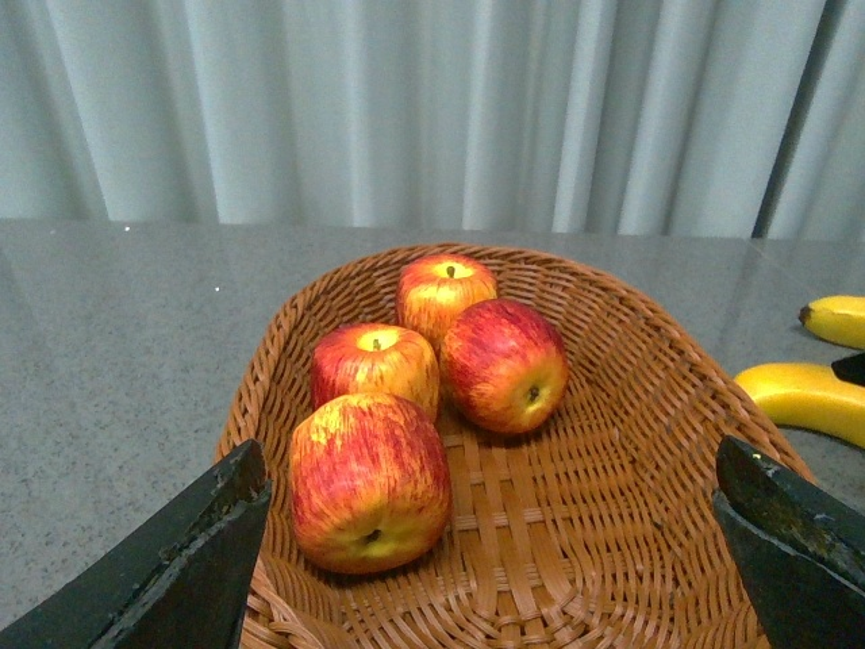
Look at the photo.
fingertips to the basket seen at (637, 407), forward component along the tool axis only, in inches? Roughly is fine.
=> about 7 inches
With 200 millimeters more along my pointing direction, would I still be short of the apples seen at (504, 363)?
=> no
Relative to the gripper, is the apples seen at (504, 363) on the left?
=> no
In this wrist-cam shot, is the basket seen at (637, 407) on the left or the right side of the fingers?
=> right
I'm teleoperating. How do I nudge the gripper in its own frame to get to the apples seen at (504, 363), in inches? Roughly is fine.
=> right: 1 inch; down: 3 inches; forward: 6 inches
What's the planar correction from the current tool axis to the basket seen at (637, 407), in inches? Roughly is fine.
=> right: 4 inches; down: 5 inches
